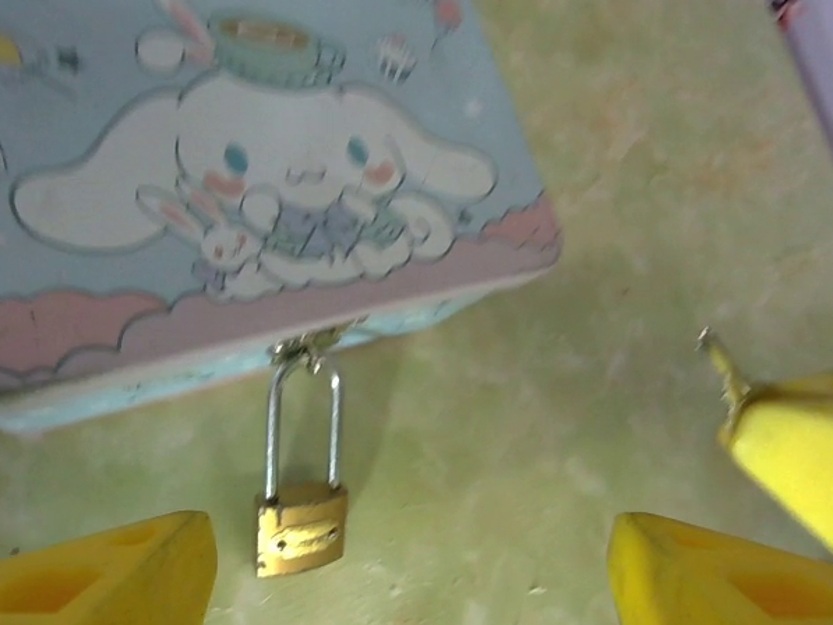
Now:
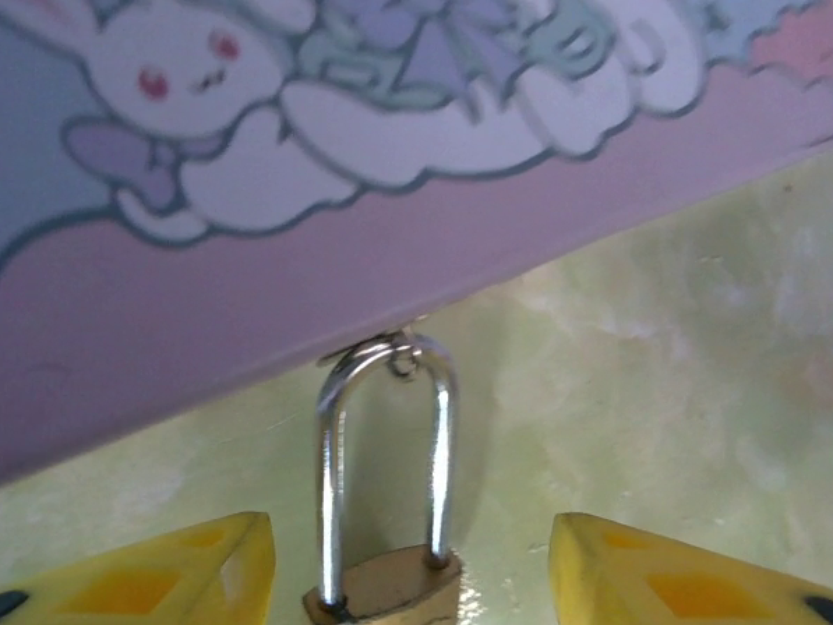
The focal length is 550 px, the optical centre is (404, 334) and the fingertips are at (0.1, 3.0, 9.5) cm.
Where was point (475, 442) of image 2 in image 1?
[371, 435]
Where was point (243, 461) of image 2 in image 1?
[230, 426]
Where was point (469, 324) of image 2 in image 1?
[375, 362]
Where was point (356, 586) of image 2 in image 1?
[285, 492]
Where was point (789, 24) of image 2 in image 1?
[512, 217]
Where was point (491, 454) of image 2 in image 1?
[382, 444]
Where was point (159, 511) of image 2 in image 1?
[181, 449]
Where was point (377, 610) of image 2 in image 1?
[295, 503]
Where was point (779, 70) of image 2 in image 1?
[500, 241]
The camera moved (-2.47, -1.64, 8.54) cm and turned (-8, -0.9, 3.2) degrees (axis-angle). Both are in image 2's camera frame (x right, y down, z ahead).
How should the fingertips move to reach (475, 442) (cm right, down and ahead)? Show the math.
Same point in image 1: (371, 435)
Lens distortion: small
Corrected for the turn = (371, 435) rotated by (8, 0.9, -3.2) degrees = (384, 359)
Disparity in x = 384 − 475 = -91 px
Pixels from centre = 384 − 404 = -20 px
Depth = (focal length × move right − pixels from centre × move ahead) / disparity = (550 × (-2.47) − (-20) × 8.54) / (-91) = (-1358.5 − (-170.8)) / (-91) = -1187.7 / (-91) = 13.1 cm
Right of the camera = (x − centre x) × depth / focal length = (475 − 404) × 13.1 / 550 = 1.7 cm
Down from the camera = (y − centre y) × depth / focal length = (442 − 334) × 13.1 / 550 = 2.6 cm
Offset = (right, down, depth) − fingertips = (1.7, 2.6, 13.1) − (0.1, 3.0, 9.5) = (1.6, -0.4, 3.6) cm
Would closing now pinch that exact spot? no
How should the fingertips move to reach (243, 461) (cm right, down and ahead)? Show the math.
Same point in image 1: (230, 426)
Lens distortion: small
Corrected for the turn = (230, 426) rotated by (8, 0.9, -3.2) degrees = (245, 357)
Disparity in y = 357 − 461 = -104 px
Pixels from centre = 357 − 334 = 23 px
Depth = (focal length × move down − pixels from centre × move ahead) / disparity = (550 × (-1.64) − 23 × 8.54) / (-104) = (-902 − 196.42) / (-104) = -1098.42 / (-104) = 10.6 cm
Right of the camera = (x − centre x) × depth / focal length = (243 − 404) × 10.6 / 550 = -3.1 cm
Down from the camera = (y − centre y) × depth / focal length = (461 − 334) × 10.6 / 550 = 2.4 cm
Offset = (right, down, depth) − fingertips = (-3.1, 2.4, 10.6) − (0.1, 3.0, 9.5) = (-3.2, -0.6, 1.1) cm
Would closing now pinch that exact spot? maybe
